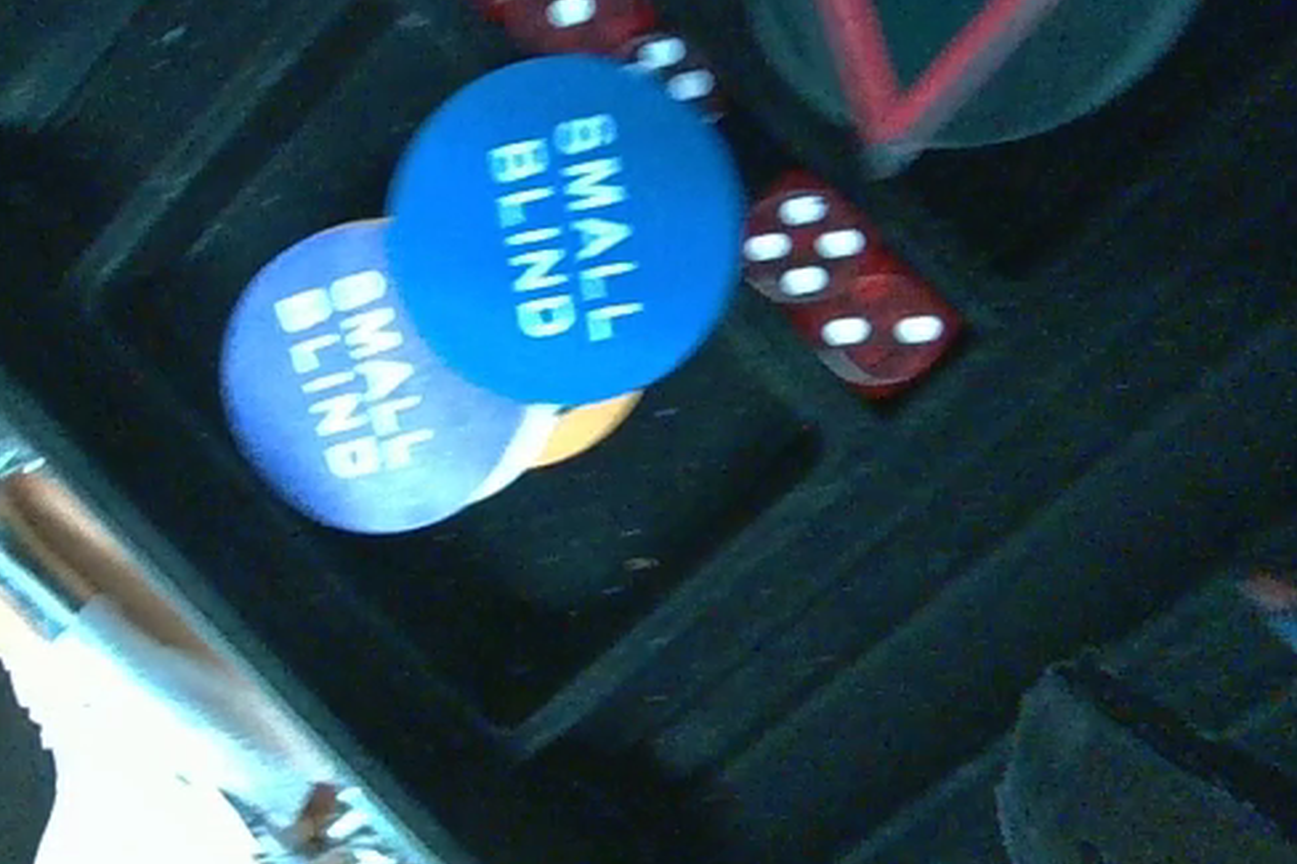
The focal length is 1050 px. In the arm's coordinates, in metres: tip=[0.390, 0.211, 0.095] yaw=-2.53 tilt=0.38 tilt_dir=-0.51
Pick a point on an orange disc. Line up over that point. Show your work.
Orange disc: pixel (586, 426)
Spot straight below the gripper: (602, 498)
Gap right in the picture ≈ -0.002 m
Gap up in the picture ≈ 0.013 m
Picture right, in the arm's axes = (cos(yaw), sin(yaw)) = (cos(-2.53), sin(-2.53)) = (-0.819, -0.574)
Picture up, in the arm's axes = (-sin(yaw), cos(yaw)) = (0.574, -0.819)
Move = gap right × picture right + gap up × picture up = -0.002 × (-0.819, -0.574) + 0.013 × (0.574, -0.819) = (0.009, -0.009) m
Goal = tip + move = (0.390, 0.211) + (0.009, -0.009) = (0.399, 0.202) m
Distance to move = √(0.009² + (-0.009)²) = 0.013 m
Already lined up (within 0.02 m)? 0.013 < 0.02, so yes
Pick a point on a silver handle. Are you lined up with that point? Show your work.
Silver handle: pixel (139, 660)
Spot straight below the gripper: (602, 498)
Gap right in the picture ≈ -0.083 m
Gap up in the picture ≈ -0.033 m
Picture right, in the arm's axes = (cos(yaw), sin(yaw)) = (cos(-2.53), sin(-2.53)) = (-0.819, -0.574)
Picture up, in the arm's axes = (-sin(yaw), cos(yaw)) = (0.574, -0.819)
Move = gap right × picture right + gap up × picture up = -0.083 × (-0.819, -0.574) + (-0.033) × (0.574, -0.819) = (0.049, 0.075) m
Goal = tip + move = (0.390, 0.211) + (0.049, 0.075) = (0.439, 0.286) m
Distance to move = √(0.049² + 0.075²) = 0.090 m
Lined up (within 0.02 m)? 0.090 ≥ 0.02, so no
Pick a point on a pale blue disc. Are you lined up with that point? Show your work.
Pale blue disc: pixel (338, 389)
Spot straight below the gripper: (602, 498)
Gap right in the picture ≈ -0.039 m
Gap up in the picture ≈ 0.019 m
Picture right, in the arm's axes = (cos(yaw), sin(yaw)) = (cos(-2.53), sin(-2.53)) = (-0.819, -0.574)
Picture up, in the arm's axes = (-sin(yaw), cos(yaw)) = (0.574, -0.819)
Move = gap right × picture right + gap up × picture up = -0.039 × (-0.819, -0.574) + 0.019 × (0.574, -0.819) = (0.043, 0.007) m
Goal = tip + move = (0.390, 0.211) + (0.043, 0.007) = (0.433, 0.218) m
Distance to move = √(0.043² + 0.007²) = 0.044 m
Lined up (within 0.02 m)? 0.044 ≥ 0.02, so no
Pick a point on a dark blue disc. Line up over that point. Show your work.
Dark blue disc: pixel (564, 227)
Spot straight below the gripper: (602, 498)
Gap right in the picture ≈ -0.004 m
Gap up in the picture ≈ 0.044 m
Picture right, in the arm's axes = (cos(yaw), sin(yaw)) = (cos(-2.53), sin(-2.53)) = (-0.819, -0.574)
Picture up, in the arm's axes = (-sin(yaw), cos(yaw)) = (0.574, -0.819)
Move = gap right × picture right + gap up × picture up = -0.004 × (-0.819, -0.574) + 0.044 × (0.574, -0.819) = (0.029, -0.034) m
Goal = tip + move = (0.390, 0.211) + (0.029, -0.034) = (0.419, 0.177) m
Distance to move = √(0.029² + (-0.034)²) = 0.045 m
Already lined up (within 0.02 m)? 0.045 ≥ 0.02, so no
